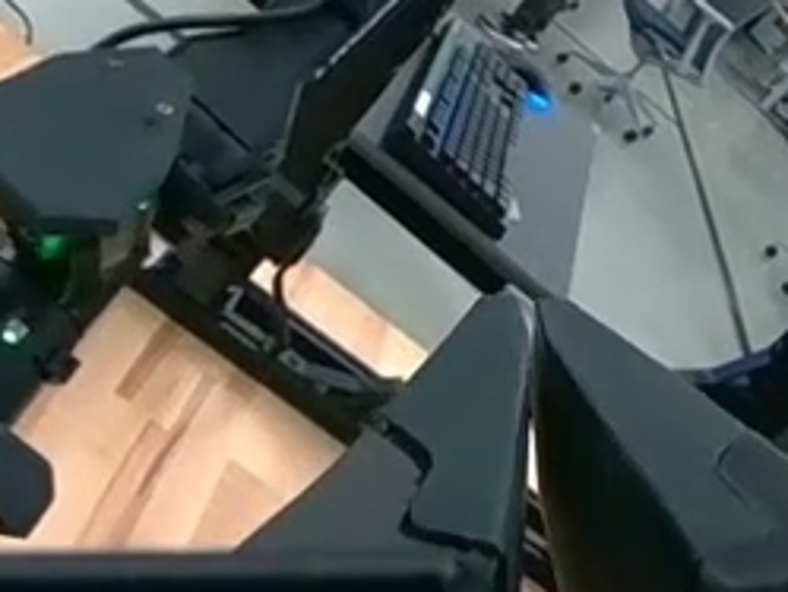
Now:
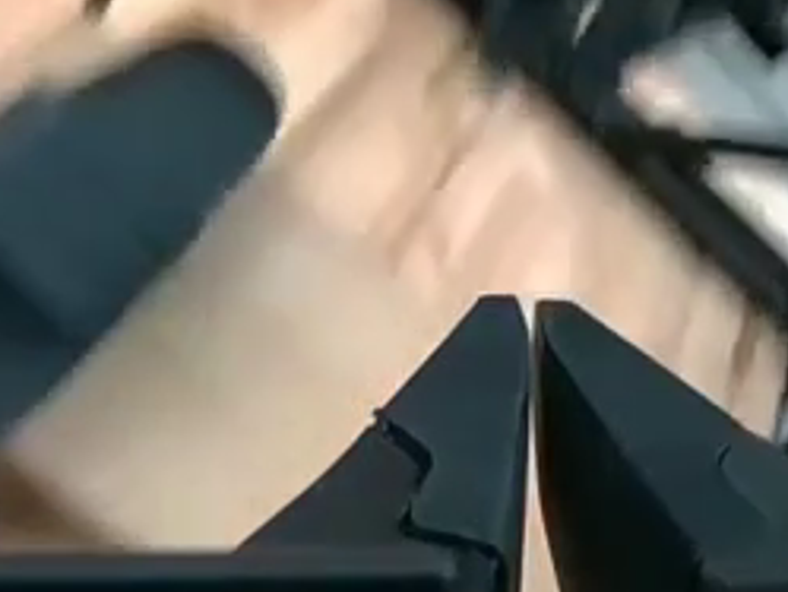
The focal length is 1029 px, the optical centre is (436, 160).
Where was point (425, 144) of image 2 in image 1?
[126, 453]
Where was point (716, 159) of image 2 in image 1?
hidden
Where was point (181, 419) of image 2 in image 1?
out of view
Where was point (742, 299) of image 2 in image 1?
hidden
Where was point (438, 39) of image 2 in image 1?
[136, 330]
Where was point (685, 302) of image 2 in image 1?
hidden
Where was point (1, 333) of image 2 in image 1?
out of view
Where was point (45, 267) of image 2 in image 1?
out of view
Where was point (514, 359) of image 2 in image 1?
on the gripper
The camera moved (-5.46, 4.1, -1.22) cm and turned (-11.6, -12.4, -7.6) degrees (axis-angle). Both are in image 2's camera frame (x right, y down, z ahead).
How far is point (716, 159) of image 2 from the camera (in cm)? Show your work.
In image 1: hidden, so can't triangulate
Depth ≈ 83.2 cm
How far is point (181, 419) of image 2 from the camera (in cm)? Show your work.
In image 1: out of view, so can't triangulate
Depth ≈ 42.8 cm
